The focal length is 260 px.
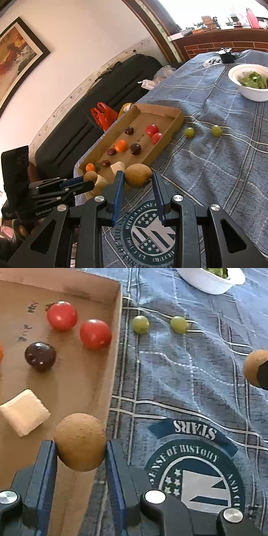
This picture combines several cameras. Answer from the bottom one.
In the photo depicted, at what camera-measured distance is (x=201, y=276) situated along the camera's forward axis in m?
0.394

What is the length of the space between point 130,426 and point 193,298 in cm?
26.9

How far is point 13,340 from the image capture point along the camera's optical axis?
0.247 meters

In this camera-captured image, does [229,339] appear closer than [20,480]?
No

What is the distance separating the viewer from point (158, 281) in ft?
1.310

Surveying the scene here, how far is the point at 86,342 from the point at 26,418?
110mm

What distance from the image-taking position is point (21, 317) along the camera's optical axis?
26.8 centimetres

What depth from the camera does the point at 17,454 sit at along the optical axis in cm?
19.2

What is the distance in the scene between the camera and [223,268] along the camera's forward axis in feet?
1.443

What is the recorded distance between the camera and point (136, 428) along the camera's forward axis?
0.241 meters

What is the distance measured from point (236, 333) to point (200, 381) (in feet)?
0.462

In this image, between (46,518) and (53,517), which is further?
(53,517)

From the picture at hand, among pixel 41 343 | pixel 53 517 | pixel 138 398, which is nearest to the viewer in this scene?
pixel 53 517

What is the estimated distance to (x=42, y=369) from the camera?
229mm

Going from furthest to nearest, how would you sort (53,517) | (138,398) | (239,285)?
1. (239,285)
2. (138,398)
3. (53,517)

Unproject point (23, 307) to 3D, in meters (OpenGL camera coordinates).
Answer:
(-0.130, 0.115, -0.277)

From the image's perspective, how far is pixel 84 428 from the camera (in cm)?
11.7

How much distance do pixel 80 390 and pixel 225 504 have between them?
18.2 centimetres

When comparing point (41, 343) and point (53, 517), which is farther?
point (41, 343)

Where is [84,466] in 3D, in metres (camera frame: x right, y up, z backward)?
(-0.022, -0.030, -0.116)

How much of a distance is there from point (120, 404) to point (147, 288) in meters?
0.198

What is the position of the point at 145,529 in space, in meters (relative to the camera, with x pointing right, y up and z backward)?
(0.005, -0.040, -0.075)

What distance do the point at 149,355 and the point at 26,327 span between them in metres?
0.143
